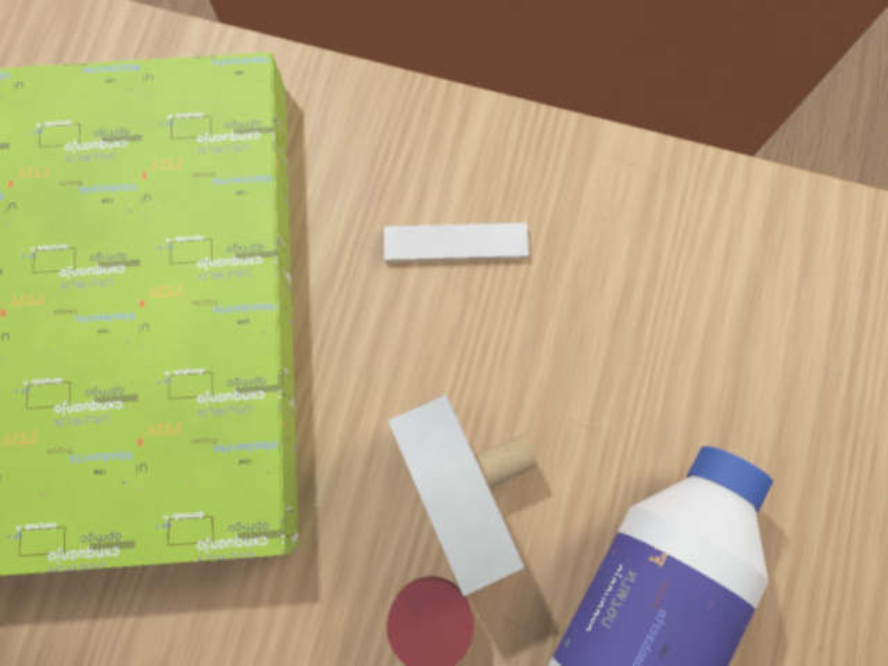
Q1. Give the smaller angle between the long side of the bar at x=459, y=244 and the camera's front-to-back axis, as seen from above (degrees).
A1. 87 degrees

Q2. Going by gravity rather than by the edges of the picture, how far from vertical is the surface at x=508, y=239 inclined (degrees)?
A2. 90 degrees

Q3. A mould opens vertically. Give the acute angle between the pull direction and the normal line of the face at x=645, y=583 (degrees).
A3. 36 degrees

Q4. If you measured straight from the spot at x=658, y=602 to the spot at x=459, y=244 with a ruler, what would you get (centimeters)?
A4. 17 centimetres

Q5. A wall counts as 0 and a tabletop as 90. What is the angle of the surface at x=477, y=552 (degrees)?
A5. 90 degrees

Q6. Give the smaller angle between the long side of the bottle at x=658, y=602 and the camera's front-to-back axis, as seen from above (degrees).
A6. 29 degrees

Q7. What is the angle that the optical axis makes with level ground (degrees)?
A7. 77 degrees

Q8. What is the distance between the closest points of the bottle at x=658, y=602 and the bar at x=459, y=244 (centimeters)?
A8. 11 centimetres

